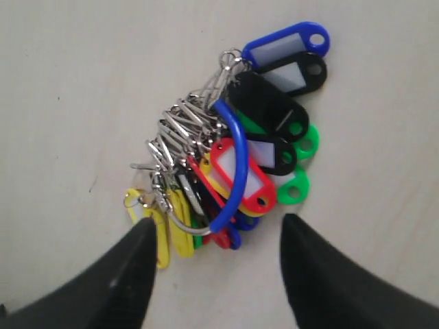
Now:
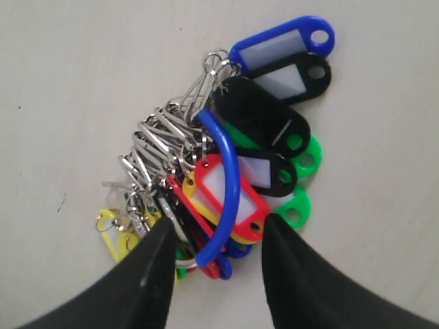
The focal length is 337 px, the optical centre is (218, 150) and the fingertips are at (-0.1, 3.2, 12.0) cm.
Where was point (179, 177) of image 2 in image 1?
[197, 159]
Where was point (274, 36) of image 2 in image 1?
[279, 38]
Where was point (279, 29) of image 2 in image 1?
[283, 32]
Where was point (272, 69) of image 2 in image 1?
[277, 66]
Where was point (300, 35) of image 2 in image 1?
[300, 38]
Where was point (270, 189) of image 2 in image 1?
[274, 169]
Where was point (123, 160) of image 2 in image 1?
[149, 144]
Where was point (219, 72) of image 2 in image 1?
[233, 68]
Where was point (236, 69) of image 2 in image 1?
[248, 66]
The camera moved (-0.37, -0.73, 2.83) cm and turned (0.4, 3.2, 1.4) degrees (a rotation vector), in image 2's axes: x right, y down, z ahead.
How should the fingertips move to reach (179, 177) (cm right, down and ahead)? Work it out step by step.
In image 1: (197, 159)
Lens distortion: small
Without the rotation = (197, 159) rotated by (-0.4, -3.2, -1.4) degrees = (178, 162)
Parallax in y = 162 - 177 = -15 px
Pixels from centre = 162 - 150 = 12 px
Depth = (focal length * move down - pixels from centre * move ahead) / parallax = (337 * (-0.73) - 12 * 2.83) / (-15) = (-246.01 - 33.96) / (-15) = -279.97 / (-15) = 18.7 cm
Right of the camera = (x - centre x) * depth / focal length = (179 - 218) * 18.7 / 337 = -2.2 cm
Down from the camera = (y - centre y) * depth / focal length = (177 - 150) * 18.7 / 337 = 1.5 cm
Offset = (right, down, depth) - fingertips = (-2.2, 1.5, 18.7) - (-0.1, 3.2, 12.0) = (-2.1, -1.7, 6.7) cm
If I closed now, would that point be between the fingertips? no
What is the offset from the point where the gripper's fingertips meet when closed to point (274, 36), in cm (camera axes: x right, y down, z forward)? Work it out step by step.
In image 1: (279, 38)
Lens distortion: small
Without the rotation = (279, 38) rotated by (-0.4, -3.2, -1.4) degrees = (257, 40)
Parallax in x = 257 - 274 = -17 px
Pixels from centre = 257 - 218 = 39 px
Depth = (focal length * move right - pixels from centre * move ahead) / parallax = (337 * (-0.37) - 39 * 2.83) / (-17) = (-124.69 - 110.37) / (-17) = -235.06 / (-17) = 13.8 cm
Right of the camera = (x - centre x) * depth / focal length = (274 - 218) * 13.8 / 337 = 2.3 cm
Down from the camera = (y - centre y) * depth / focal length = (36 - 150) * 13.8 / 337 = -4.7 cm
Offset = (right, down, depth) - fingertips = (2.3, -4.7, 13.8) - (-0.1, 3.2, 12.0) = (2.4, -7.9, 1.8) cm
If I closed now, would that point be between the fingertips? no
